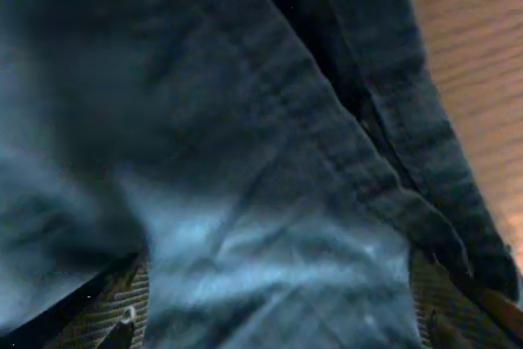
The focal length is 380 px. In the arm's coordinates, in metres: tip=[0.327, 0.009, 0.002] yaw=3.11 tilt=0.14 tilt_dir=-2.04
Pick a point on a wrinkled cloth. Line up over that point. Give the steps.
Wrinkled cloth: at (172, 98)
Going straight down, the gripper lands at: (274, 251)
Error right in the image ~ -0.026 m
Error up in the image ~ 0.043 m
Image right, in the arm's axes = (cos(yaw), sin(yaw)) = (cos(3.11), sin(3.11)) = (-1.000, 0.032)
Image up, in the arm's axes = (-sin(yaw), cos(yaw)) = (-0.032, -1.000)
Move = error right * image right + error up * image up = -0.026 * (-1.000, 0.032) + 0.043 * (-0.032, -1.000) = (0.025, -0.044) m
Target = tip + move = (0.327, 0.009) + (0.025, -0.044) = (0.352, -0.035) m
Length of the move = sqrt(0.025**2 + (-0.044)**2) = 0.051 m
Lined up to begin with (within 0.02 m)? 0.051 >= 0.02, so no
